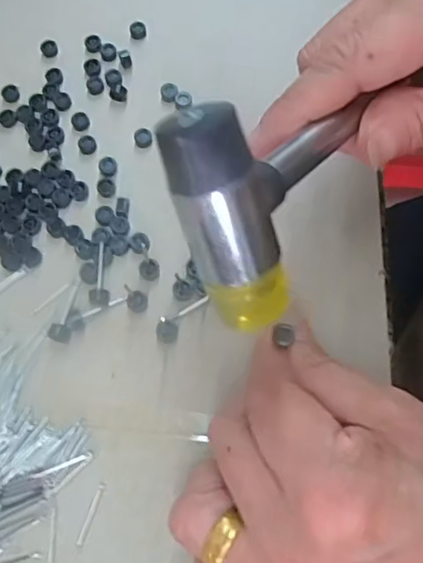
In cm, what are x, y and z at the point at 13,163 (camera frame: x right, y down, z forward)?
(-9.9, -6.1, 28.7)

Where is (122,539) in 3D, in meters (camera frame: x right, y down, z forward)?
(-0.034, 0.094, 0.244)

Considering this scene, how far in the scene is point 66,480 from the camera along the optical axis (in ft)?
0.817

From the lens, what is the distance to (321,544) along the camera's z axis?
0.594 ft

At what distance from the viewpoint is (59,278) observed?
27.0 cm

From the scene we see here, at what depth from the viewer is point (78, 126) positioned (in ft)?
0.954

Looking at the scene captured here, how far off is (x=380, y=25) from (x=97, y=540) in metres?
0.212

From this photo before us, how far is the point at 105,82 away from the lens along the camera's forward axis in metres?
0.298

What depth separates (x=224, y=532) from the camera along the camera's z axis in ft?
0.698

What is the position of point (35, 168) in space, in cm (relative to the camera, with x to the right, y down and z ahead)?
(-8.7, -5.7, 28.4)

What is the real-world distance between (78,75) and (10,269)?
10.9 cm

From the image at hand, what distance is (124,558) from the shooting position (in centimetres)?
24.2

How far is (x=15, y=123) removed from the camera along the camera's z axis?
0.293m

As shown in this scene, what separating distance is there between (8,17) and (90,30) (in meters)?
0.050

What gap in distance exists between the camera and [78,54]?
0.995 feet

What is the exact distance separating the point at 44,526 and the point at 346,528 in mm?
123
